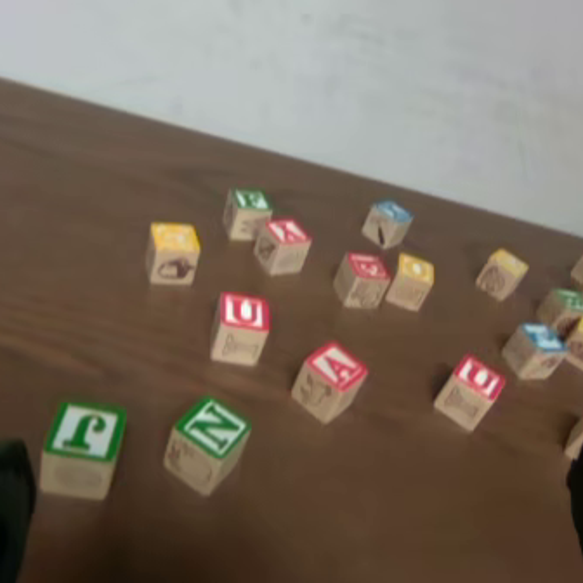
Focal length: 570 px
To push the block at x=210, y=434 closer to the wooden cube at x=334, y=373, which way in the camera image should the gripper shove it, right or left?

Right.

If x runs from the photo's left edge rightward, is the block at x=210, y=434's x minus the wooden cube at x=334, y=373's x positive?

No.

